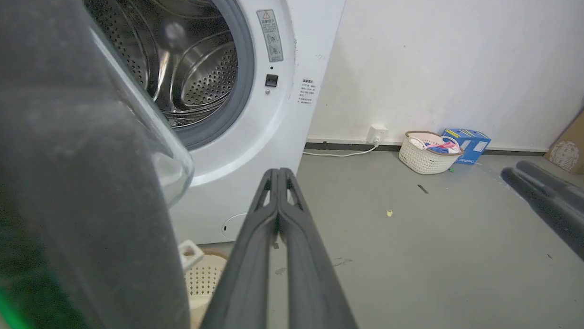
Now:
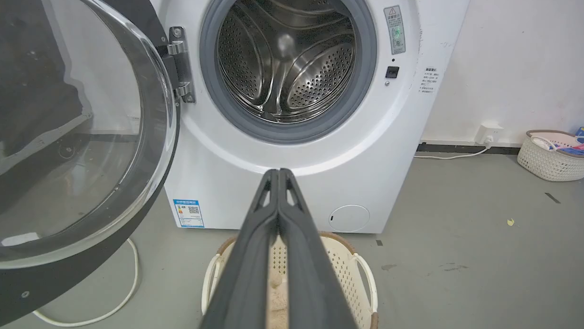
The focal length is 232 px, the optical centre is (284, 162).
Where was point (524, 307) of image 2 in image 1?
[395, 290]
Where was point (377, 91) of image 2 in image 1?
[258, 99]
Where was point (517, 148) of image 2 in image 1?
[399, 146]
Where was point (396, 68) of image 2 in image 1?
[275, 77]
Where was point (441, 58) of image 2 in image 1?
[317, 70]
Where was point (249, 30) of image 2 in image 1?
[125, 11]
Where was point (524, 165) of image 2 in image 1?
[403, 161]
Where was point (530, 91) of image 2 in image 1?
[409, 99]
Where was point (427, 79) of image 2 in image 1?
[304, 90]
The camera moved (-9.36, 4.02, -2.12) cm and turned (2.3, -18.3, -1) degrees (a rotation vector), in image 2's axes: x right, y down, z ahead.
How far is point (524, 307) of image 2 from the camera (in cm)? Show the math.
In image 1: (395, 290)
Lens distortion: too large to triangulate
Estimated depth ~ 52.8 cm
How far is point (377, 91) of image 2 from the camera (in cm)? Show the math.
In image 1: (258, 99)
Lens distortion: small
Without the rotation = (258, 99) rotated by (-2.3, 18.3, 1) degrees = (334, 108)
Parallax in x = 334 - 377 = -43 px
Pixels from centre = 334 - 284 = 50 px
Depth = (focal length * move right - pixels from centre * move ahead) / parallax = (232 * (-9.36) - 50 * (-2.12)) / (-43) = (-2171.52 - (-106)) / (-43) = -2065.52 / (-43) = 48.0 cm
